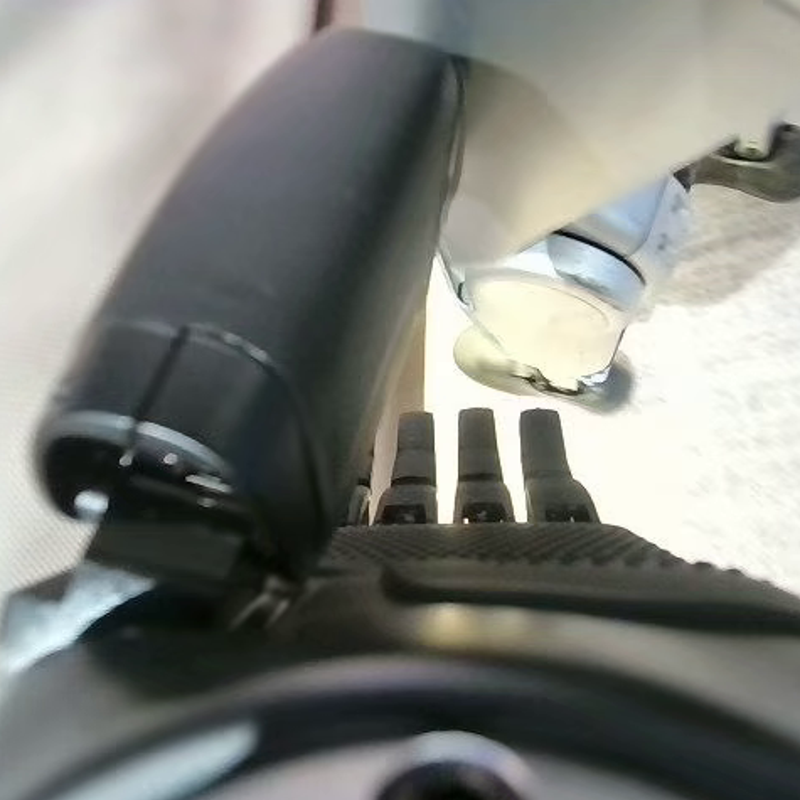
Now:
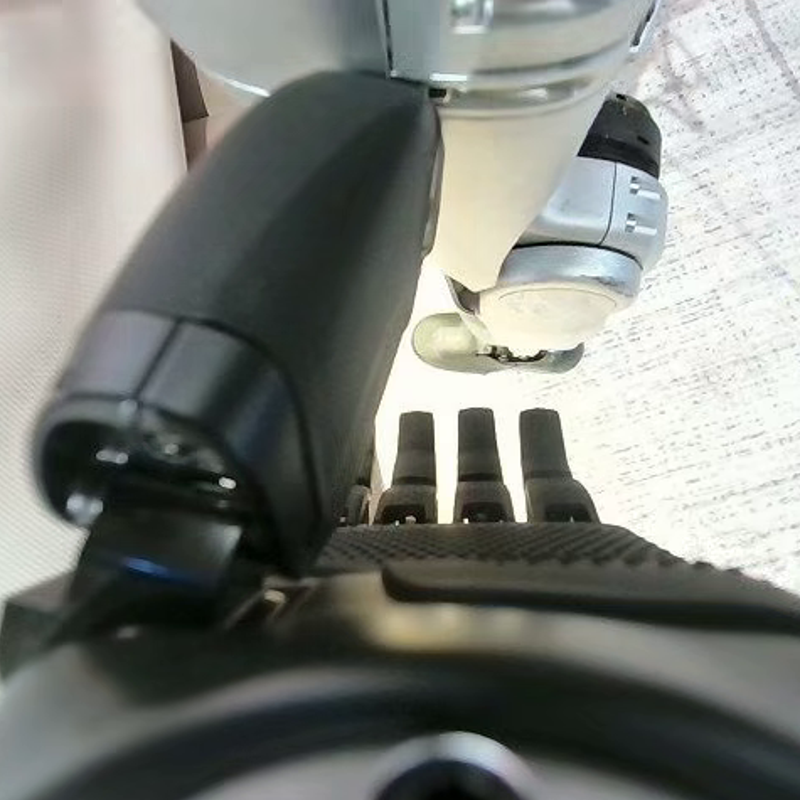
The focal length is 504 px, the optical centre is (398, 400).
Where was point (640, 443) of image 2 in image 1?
[747, 528]
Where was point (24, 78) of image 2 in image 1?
[165, 49]
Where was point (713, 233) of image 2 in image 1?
out of view
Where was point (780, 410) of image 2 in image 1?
out of view
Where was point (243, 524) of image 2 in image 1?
on the gripper
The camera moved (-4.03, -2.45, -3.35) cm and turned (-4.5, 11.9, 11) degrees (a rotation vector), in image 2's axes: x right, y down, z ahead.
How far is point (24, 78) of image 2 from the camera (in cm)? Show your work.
Match in image 1: (165, 49)
Lens distortion: small
With the camera's turn undone = (165, 49) rotated by (4.5, -11.9, -11) degrees = (-85, 0)
Parallax in x = -85 - 24 = -109 px
Pixels from centre = -85 - 398 = -483 px
Depth = (focal length * move right - pixels from centre * move ahead) / parallax = (504 * (-4.03) - (-483) * (-3.35)) / (-109) = (-2031.12 - 1618.05) / (-109) = -3649.17 / (-109) = 33.5 cm
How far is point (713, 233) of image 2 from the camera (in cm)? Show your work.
Match in image 1: out of view, so can't triangulate
Depth by eye ~ 56.9 cm
